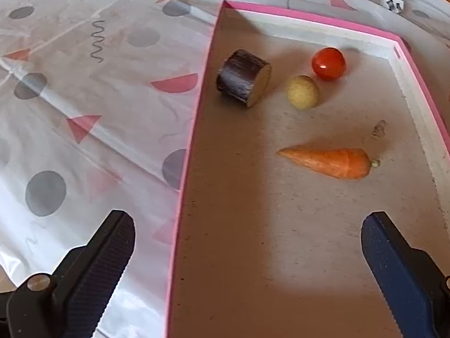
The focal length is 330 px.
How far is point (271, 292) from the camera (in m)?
0.158
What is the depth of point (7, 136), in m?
0.191
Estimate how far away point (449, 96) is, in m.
0.311
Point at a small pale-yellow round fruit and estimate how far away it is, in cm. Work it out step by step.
Pixel: (302, 91)
Edges: (303, 75), (303, 109)
Span in pixels = 109 - 75 = 34 px
Real span ≈ 2.5 cm
Distance from the camera = focal length · real span / span in pixels = 330 · 2.5 / 34 = 24.3 cm
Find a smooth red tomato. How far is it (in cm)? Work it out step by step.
Pixel: (329, 62)
Edges: (328, 47), (328, 80)
Span in pixels = 80 - 47 = 33 px
Real span ≈ 2.8 cm
Distance from the camera = focal length · real span / span in pixels = 330 · 2.8 / 33 = 28.0 cm
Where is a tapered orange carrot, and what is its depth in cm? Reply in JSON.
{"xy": [350, 164], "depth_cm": 20.1}
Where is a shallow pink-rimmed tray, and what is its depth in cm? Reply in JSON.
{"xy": [278, 305], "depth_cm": 15.4}
